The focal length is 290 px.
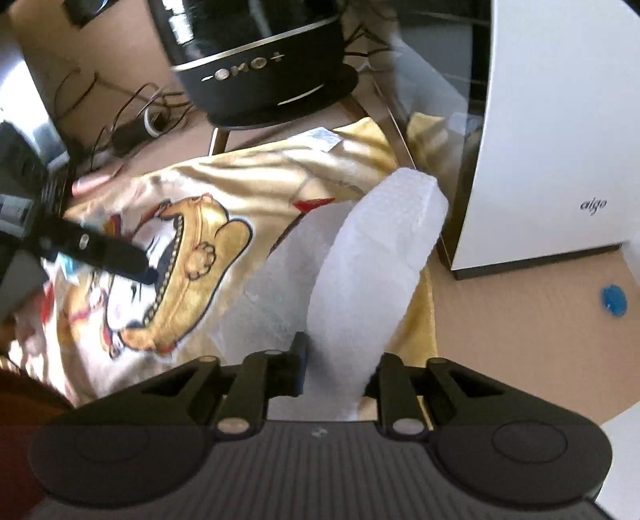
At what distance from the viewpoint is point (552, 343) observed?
0.162 meters

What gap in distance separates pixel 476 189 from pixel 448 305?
0.097 meters

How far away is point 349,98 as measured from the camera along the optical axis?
1.011 feet

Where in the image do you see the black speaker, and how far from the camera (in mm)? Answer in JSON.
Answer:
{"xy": [260, 60], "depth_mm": 216}

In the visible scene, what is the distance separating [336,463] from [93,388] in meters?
0.301

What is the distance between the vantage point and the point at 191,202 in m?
0.321

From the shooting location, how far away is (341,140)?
1.043 ft

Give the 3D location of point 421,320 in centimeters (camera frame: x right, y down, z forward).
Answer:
(7.1, 3.7, 19.6)

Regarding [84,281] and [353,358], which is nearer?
[353,358]

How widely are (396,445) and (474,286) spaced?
18.4cm

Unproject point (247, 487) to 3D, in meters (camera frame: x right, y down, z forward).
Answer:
(-0.012, 0.036, 0.037)

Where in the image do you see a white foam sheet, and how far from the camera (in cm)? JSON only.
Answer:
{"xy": [360, 280], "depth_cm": 10.7}

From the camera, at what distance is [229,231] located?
11.04 inches

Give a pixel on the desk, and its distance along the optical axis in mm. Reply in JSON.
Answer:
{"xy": [500, 320], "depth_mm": 183}

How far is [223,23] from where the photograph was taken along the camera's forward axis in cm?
18.9

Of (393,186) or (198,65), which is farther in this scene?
(198,65)

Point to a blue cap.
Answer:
(614, 300)

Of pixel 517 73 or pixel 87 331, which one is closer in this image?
pixel 517 73

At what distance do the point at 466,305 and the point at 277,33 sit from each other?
0.278 meters

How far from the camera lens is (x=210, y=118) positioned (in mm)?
303

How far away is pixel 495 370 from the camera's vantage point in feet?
0.544
